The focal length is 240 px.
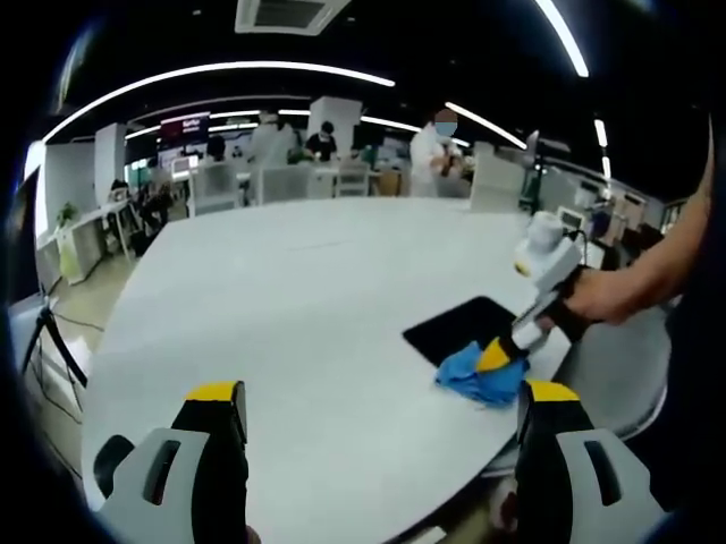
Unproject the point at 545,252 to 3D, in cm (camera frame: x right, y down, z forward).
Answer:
(18.3, -2.6, 20.9)

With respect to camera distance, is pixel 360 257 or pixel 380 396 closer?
pixel 380 396

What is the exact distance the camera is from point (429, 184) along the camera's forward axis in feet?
5.796

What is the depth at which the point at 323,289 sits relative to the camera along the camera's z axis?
1.448 feet

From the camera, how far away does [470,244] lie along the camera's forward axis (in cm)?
77.1

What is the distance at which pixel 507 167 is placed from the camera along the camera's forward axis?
1.283 meters

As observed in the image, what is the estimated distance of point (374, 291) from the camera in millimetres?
451

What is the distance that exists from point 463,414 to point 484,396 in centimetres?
3.5

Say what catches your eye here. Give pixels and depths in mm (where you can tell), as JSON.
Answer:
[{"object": "tripod leg", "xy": [64, 356]}, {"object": "blue cloth", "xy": [477, 374], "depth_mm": 256}, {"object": "mirror", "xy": [459, 326]}, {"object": "table", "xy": [284, 306], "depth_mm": 383}]

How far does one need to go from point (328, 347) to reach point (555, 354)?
37.8 cm

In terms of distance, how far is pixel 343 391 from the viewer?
253 mm

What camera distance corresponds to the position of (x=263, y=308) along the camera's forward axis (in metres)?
0.371

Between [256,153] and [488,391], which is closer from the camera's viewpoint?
[488,391]

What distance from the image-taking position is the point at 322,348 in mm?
310

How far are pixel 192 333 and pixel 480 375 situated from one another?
414mm

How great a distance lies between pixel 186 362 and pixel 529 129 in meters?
7.441

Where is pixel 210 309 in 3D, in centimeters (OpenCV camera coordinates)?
(-28.4, 5.9, 34.4)

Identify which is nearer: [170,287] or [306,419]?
[306,419]
